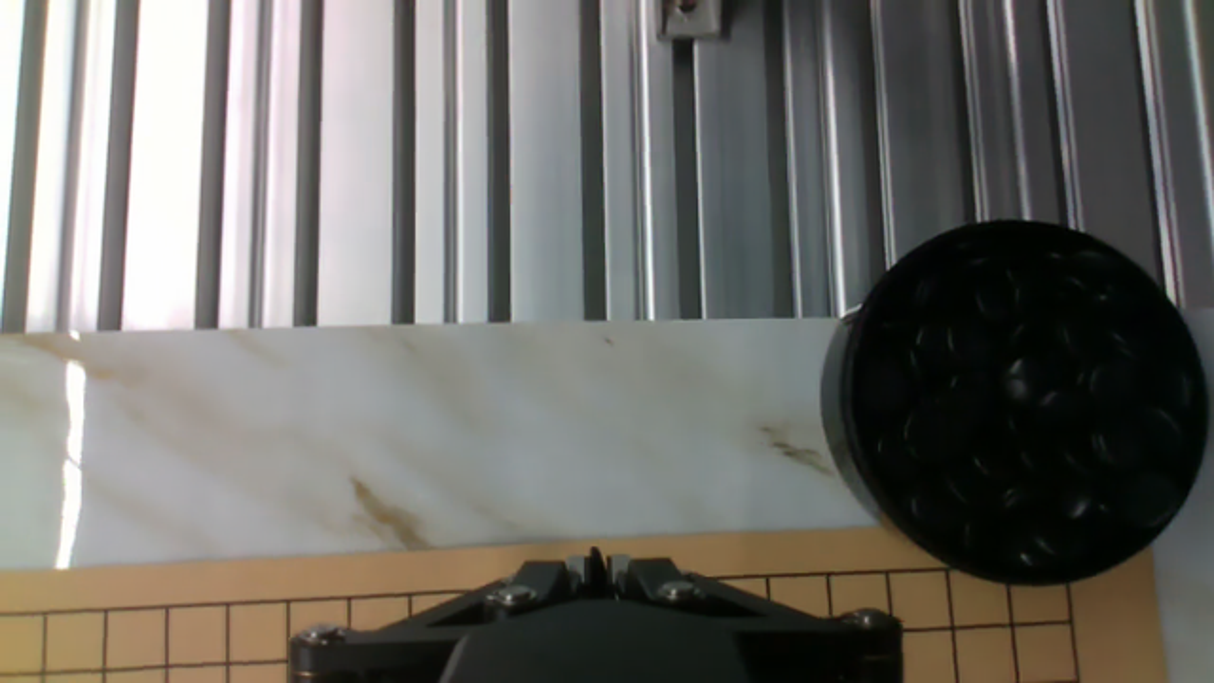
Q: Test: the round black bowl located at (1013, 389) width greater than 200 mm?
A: No
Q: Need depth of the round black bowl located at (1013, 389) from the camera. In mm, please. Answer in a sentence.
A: The camera is separated from the round black bowl located at (1013, 389) by 315 mm.
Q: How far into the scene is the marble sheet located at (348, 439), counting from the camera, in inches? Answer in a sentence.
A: The marble sheet located at (348, 439) has a depth from the camera of 13.6 in.
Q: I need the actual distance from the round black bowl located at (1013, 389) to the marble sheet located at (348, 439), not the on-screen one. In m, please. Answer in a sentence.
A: Measured point to point, the round black bowl located at (1013, 389) and the marble sheet located at (348, 439) are 0.256 m apart.
